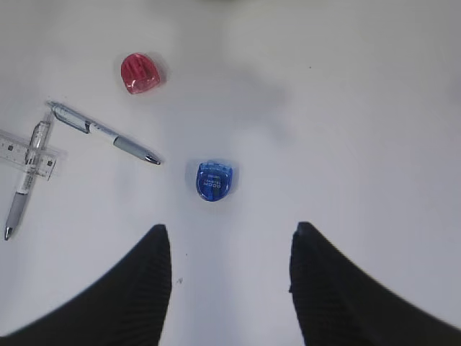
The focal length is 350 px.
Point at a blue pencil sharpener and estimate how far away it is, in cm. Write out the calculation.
Location: (212, 180)
Endpoints: (196, 178), (232, 184)
Size in the image = sqrt((232 - 196)^2 + (184 - 178)^2) = 36 px
Physical size ≈ 3.8 cm
Depth = focal length * physical size / size in the image = 350 * 3.8 / 36 = 36.9 cm
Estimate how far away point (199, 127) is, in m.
0.394
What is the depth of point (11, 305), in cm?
40.3
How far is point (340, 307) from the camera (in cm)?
7.4
